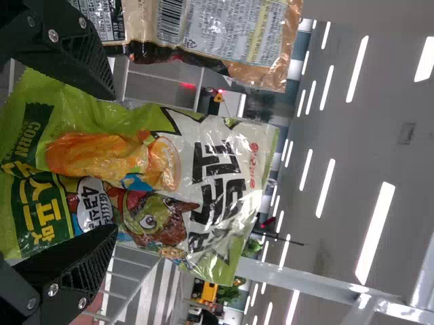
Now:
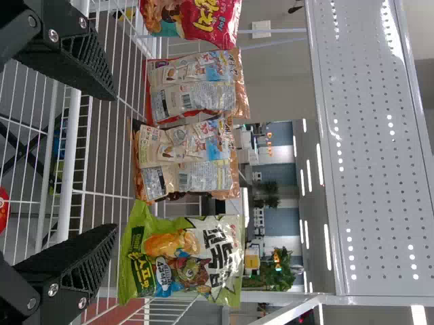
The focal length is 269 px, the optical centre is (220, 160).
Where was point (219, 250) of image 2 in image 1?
[220, 190]
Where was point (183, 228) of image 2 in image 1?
[152, 130]
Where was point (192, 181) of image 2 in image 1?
[193, 22]
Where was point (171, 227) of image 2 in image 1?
[127, 124]
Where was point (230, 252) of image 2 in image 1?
[239, 196]
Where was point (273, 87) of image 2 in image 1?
out of view
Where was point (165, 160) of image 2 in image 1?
out of view
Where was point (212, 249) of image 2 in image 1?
[206, 187]
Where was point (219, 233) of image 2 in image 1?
[227, 155]
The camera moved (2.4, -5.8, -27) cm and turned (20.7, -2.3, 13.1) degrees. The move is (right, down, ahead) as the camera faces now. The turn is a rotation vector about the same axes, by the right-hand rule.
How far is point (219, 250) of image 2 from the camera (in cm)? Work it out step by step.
In image 1: (220, 190)
Lens distortion: small
Without the rotation = (220, 190) rotated by (-20.7, 2.3, -13.1) degrees = (251, 294)
Shift in y = 294 − 250 = 44 px
Pixels from centre = 294 − 160 = 134 px
Depth = (focal length × move down − pixels from centre × move ahead) / shift = (269 × (-5.8) − 134 × (-27)) / 44 = (-1560.2 − (-3618)) / 44 = 2057.8 / 44 = 46.8 cm
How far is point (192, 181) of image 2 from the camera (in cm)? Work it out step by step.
In image 1: (193, 22)
Lens distortion: small
Without the rotation = (193, 22) rotated by (-20.7, 2.3, -13.1) degrees = (189, 136)
Shift in y = 136 − 181 = -45 px
Pixels from centre = 136 − 160 = -24 px
Depth = (focal length × move down − pixels from centre × move ahead) / shift = (269 × (-5.8) − (-24) × (-27)) / (-45) = (-1560.2 − 648) / (-45) = -2208.2 / (-45) = 49.1 cm
